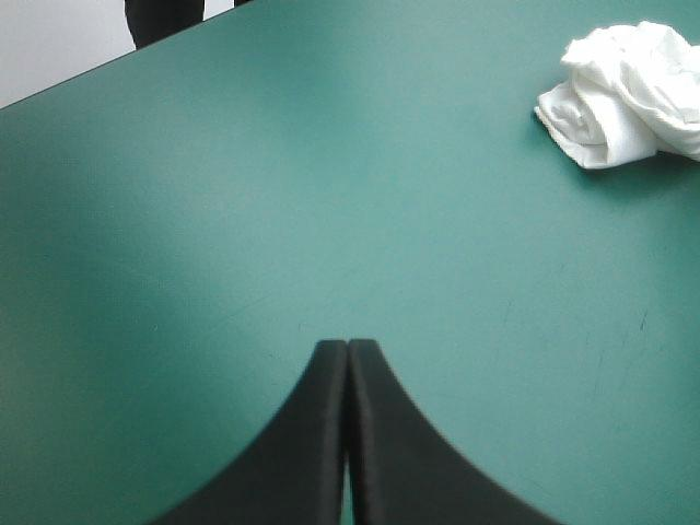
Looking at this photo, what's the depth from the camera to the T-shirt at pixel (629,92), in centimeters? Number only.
50.7
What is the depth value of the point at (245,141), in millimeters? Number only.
548
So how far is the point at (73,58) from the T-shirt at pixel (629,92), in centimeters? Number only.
170.8
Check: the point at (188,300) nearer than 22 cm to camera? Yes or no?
No.
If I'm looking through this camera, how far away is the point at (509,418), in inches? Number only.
16.8
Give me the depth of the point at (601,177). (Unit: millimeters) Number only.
525
